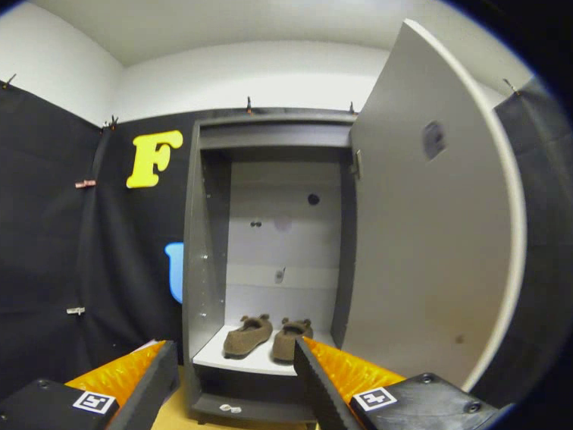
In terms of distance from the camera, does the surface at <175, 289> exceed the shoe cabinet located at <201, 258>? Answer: Yes
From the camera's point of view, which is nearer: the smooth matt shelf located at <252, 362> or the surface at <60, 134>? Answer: The smooth matt shelf located at <252, 362>
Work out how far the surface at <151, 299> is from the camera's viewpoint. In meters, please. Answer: 0.895 m
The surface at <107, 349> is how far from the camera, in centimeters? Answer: 80.1 cm
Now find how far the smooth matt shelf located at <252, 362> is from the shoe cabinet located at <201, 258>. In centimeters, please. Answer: 30.8 cm
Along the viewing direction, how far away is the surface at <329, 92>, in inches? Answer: 46.8 in
